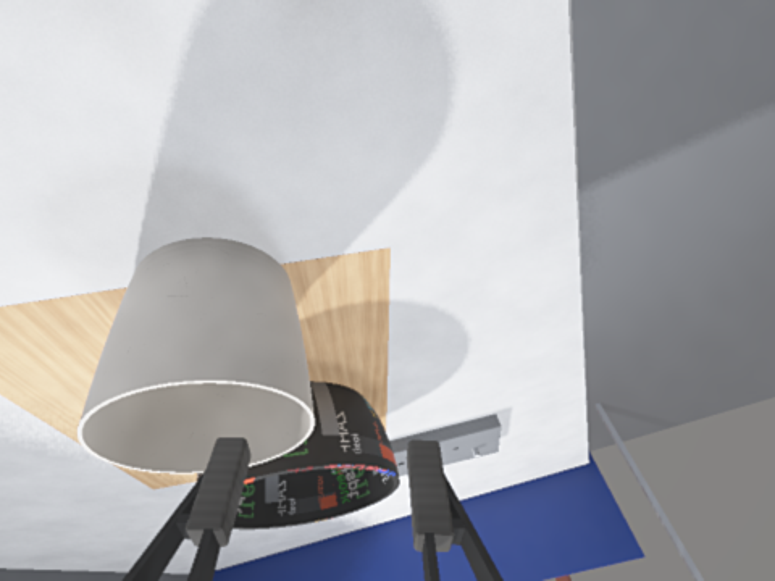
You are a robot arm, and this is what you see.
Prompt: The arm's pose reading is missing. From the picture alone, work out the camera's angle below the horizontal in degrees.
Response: 39

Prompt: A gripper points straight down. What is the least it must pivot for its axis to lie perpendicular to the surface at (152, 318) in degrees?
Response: 87

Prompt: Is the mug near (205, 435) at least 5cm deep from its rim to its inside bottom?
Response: Yes.

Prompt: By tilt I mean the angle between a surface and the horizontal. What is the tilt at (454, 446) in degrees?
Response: 1

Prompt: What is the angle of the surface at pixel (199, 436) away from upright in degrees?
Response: 2

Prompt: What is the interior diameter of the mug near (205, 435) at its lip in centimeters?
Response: 9

